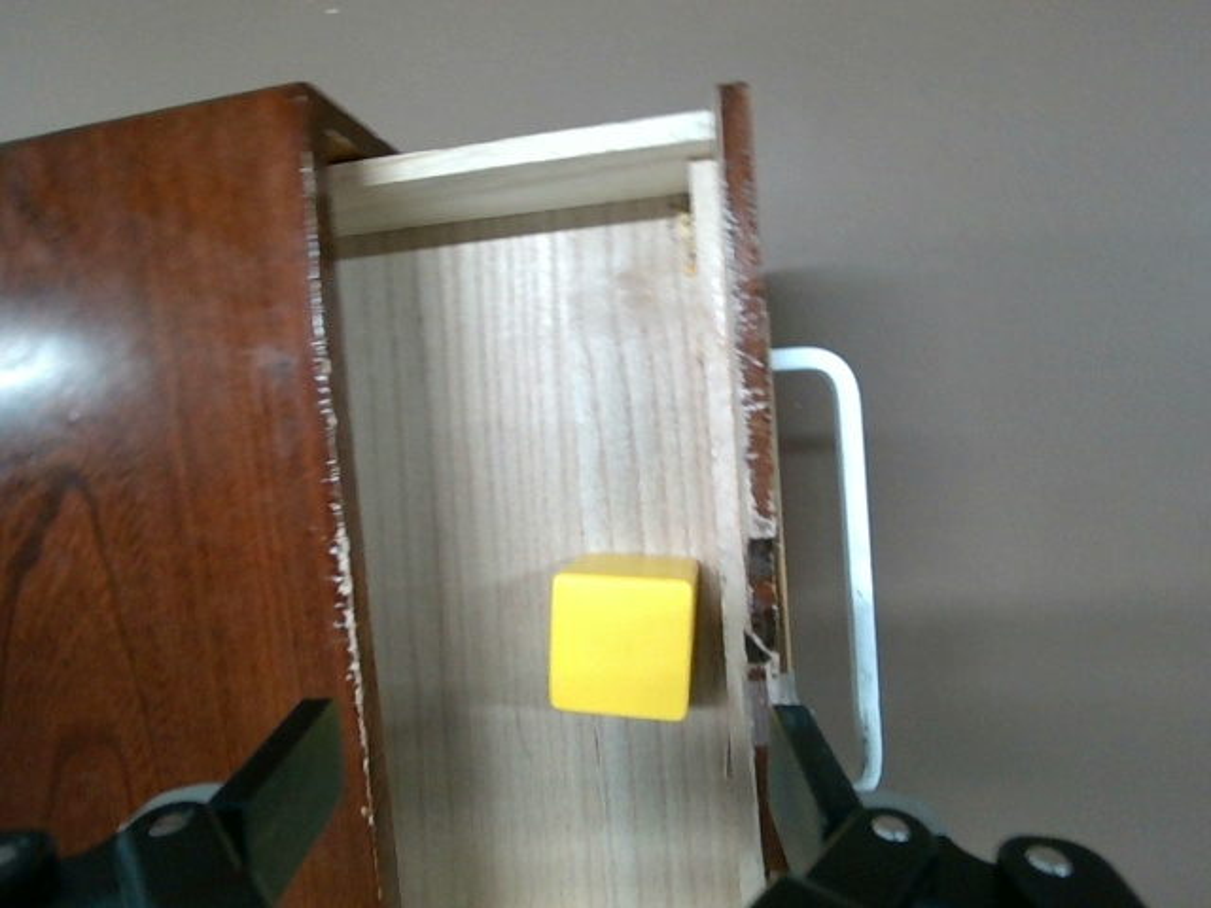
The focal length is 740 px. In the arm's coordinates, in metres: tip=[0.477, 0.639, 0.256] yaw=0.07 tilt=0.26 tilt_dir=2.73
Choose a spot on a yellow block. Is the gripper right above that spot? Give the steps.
Yellow block: at (623, 634)
Where the gripper would land: (636, 629)
Offset right in the image ≈ -0.004 m
Offset up in the image ≈ -0.002 m
Image right, in the arm's axes = (cos(yaw), sin(yaw)) = (cos(0.07), sin(0.07)) = (0.998, 0.070)
Image up, in the arm's axes = (-sin(yaw), cos(yaw)) = (-0.070, 0.998)
Move = offset right × image right + offset up × image up = -0.004 × (0.998, 0.070) + (-0.002) × (-0.070, 0.998) = (-0.004, -0.002) m
Goal = tip + move = (0.477, 0.639) + (-0.004, -0.002) = (0.473, 0.637) m
Distance to move = √((-0.004)² + (-0.002)²) = 0.004 m
Lined up (within 0.02 m)? 0.004 < 0.02, so yes
